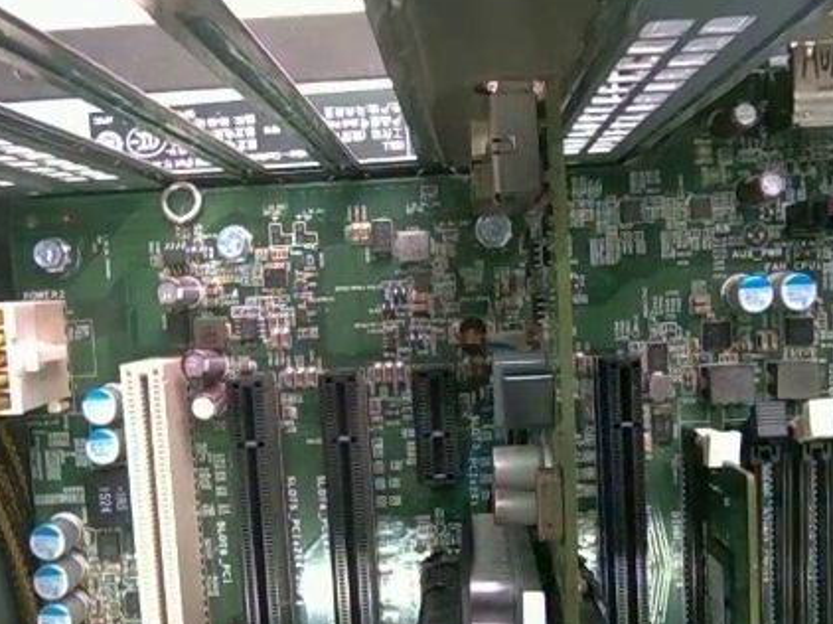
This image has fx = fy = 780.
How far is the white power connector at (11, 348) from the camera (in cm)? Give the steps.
True size ≈ 2.2 cm
Opposite edges: (8, 303), (16, 413)
Size in pixels = √((16 - 8)² + (413 - 303)²) = 110 px
Distance = focal length · true size / size in pixels = 780 · 2.2 / 110 = 15.6 cm
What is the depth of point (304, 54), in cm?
9.1
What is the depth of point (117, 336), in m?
0.177
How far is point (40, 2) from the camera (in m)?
0.073
